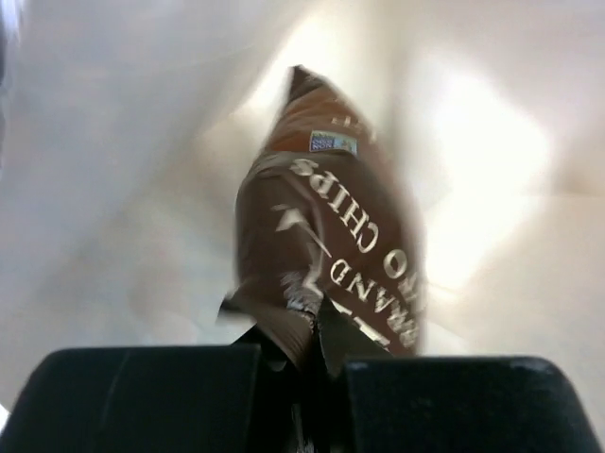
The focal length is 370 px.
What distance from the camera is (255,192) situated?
12.2 centimetres

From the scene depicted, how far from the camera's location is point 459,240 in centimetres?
38.4

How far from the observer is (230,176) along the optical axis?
13.21 inches

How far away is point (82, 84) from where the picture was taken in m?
0.306

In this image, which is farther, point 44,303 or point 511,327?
point 511,327

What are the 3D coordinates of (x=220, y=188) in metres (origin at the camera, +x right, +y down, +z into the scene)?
(-0.080, -0.040, 0.335)

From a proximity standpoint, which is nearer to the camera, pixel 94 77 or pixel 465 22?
pixel 94 77

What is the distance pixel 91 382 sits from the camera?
0.107ft

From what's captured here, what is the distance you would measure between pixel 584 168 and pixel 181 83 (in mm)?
425

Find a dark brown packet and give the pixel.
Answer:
(326, 226)

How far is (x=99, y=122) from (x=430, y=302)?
13.90 inches

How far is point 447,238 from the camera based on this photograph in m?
0.381

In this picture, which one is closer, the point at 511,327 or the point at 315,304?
the point at 315,304

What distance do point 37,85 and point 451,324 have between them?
441mm

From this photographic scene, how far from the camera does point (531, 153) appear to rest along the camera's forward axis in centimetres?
38.9

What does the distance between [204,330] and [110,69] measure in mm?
242

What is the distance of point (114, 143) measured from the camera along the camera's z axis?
0.315 meters

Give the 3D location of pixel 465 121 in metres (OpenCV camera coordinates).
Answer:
(0.156, -0.112, 0.372)
